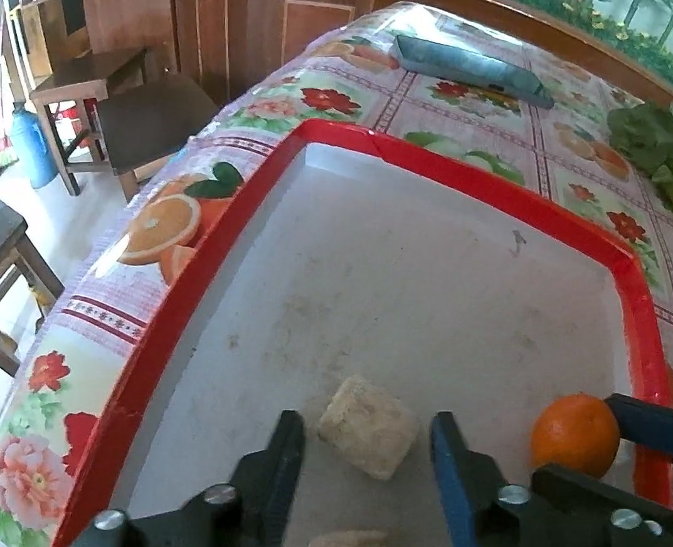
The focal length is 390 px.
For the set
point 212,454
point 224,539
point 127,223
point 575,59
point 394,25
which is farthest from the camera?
point 575,59

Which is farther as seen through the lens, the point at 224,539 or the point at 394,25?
the point at 394,25

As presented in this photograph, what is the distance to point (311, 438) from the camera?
0.400 feet

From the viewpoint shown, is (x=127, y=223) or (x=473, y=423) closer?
(x=473, y=423)

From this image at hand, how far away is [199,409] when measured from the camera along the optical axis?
12.3 centimetres

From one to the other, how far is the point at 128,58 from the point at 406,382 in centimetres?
128.7

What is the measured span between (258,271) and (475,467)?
114 millimetres

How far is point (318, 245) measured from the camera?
0.172m

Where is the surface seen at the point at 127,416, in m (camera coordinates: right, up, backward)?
(-0.066, -0.041, -0.101)

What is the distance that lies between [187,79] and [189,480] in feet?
3.234

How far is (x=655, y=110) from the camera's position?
11.74 inches

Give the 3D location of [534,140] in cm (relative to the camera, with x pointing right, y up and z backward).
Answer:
(15.8, 11.3, -27.4)

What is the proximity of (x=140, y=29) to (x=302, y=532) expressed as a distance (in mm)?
1421

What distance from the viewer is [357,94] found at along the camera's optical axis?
10.43 inches

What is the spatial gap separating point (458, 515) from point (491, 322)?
0.102 meters

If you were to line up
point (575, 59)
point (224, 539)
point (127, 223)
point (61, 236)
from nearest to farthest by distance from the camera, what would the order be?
point (224, 539), point (127, 223), point (575, 59), point (61, 236)

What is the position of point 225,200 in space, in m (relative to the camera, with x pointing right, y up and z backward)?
(-0.053, 0.036, -0.179)

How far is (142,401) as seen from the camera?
0.108 meters

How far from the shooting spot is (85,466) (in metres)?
0.083

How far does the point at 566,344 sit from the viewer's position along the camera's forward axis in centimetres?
15.7

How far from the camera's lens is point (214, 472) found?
11.1 centimetres

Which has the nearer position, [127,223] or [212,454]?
[212,454]

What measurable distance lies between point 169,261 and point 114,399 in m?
0.072
